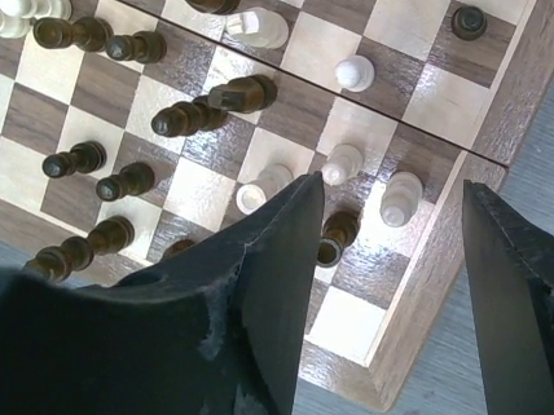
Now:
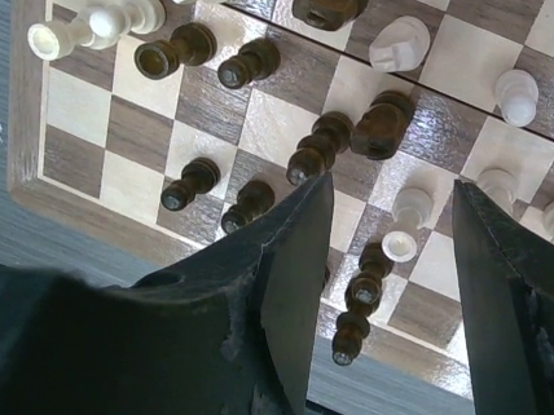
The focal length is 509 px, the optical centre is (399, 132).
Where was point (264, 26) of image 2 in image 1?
[155, 21]
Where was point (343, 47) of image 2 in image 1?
[219, 38]
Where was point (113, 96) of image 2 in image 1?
[15, 83]
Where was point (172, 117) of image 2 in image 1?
[68, 102]
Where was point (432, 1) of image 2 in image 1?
[290, 0]
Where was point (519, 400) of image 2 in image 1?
on the gripper
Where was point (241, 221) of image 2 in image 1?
[116, 189]
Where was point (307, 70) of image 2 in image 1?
[190, 59]
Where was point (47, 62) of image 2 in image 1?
out of view
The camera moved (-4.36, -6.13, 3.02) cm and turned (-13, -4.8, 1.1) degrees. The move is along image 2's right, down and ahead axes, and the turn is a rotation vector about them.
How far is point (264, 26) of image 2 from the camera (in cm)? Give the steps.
In image 1: (155, 21)
Lens distortion: small
With the camera's turn undone = (155, 21) rotated by (13, 4.8, -1.1) degrees = (186, -97)
Disparity in y = -97 - 26 = -123 px
Pixels from centre = -97 - 132 = -229 px
Depth = (focal length × move down - pixels from centre × move ahead) / disparity = (509 × (-6.13) - (-229) × 3.02) / (-123) = (-3120.17 - (-691.58)) / (-123) = -2428.59 / (-123) = 19.7 cm
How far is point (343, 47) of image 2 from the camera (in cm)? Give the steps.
In image 1: (219, 38)
Lens distortion: small
With the camera's turn undone = (219, 38) rotated by (13, 4.8, -1.1) degrees = (252, -81)
Disparity in y = -81 - 47 = -128 px
Pixels from centre = -81 - 132 = -213 px
Depth = (focal length × move down - pixels from centre × move ahead) / disparity = (509 × (-6.13) - (-213) × 3.02) / (-128) = (-3120.17 - (-643.26)) / (-128) = -2476.91 / (-128) = 19.4 cm
